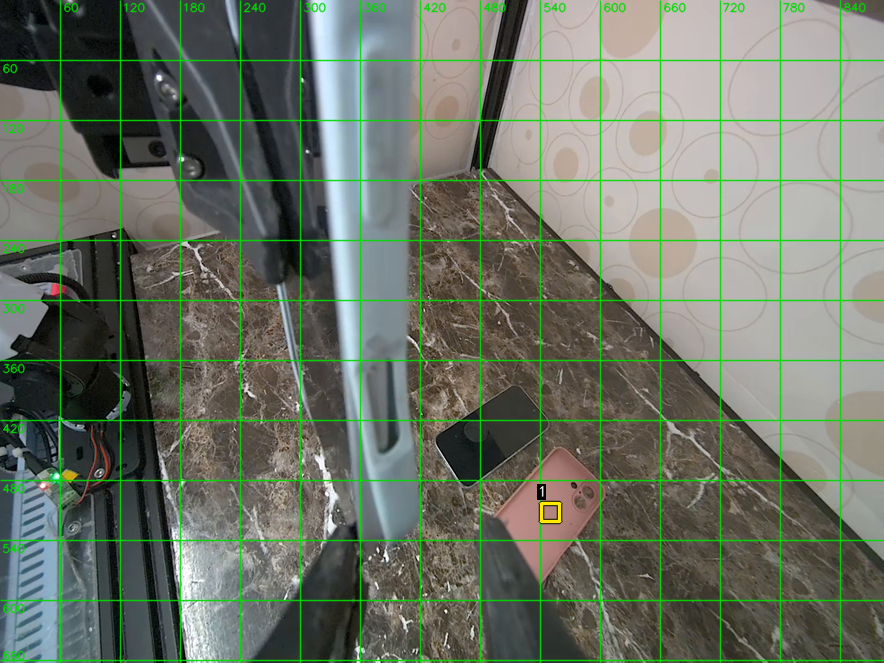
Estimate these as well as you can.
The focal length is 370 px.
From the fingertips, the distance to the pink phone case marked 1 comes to 39.9 centimeters.
